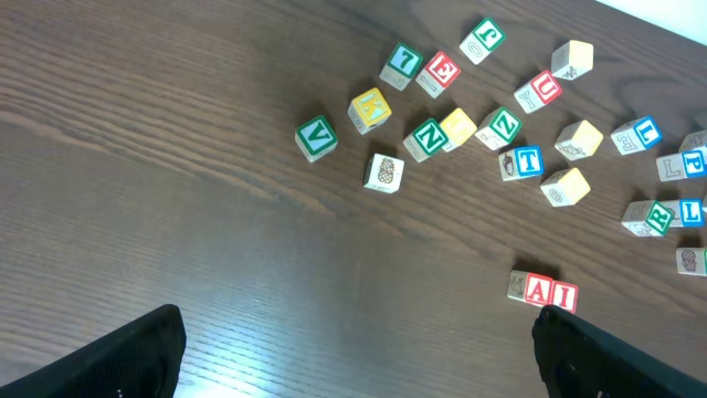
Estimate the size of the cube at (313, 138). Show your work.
Actual span ≈ 3.5 cm
Opposite edges: (299, 148), (331, 128)
Span in pixels = √((331 - 299)² + (148 - 128)²) = 38 px
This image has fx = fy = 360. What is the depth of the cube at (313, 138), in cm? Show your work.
Distance from the camera = focal length × actual span / span in pixels = 360 × 3.5 / 38 = 33.2 cm
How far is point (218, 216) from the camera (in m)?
0.342
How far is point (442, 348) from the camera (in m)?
0.367
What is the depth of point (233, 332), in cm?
33.4
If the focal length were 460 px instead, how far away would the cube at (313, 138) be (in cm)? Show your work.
Distance from the camera = focal length × actual span / span in pixels = 460 × 3.5 / 38 = 42.4 cm
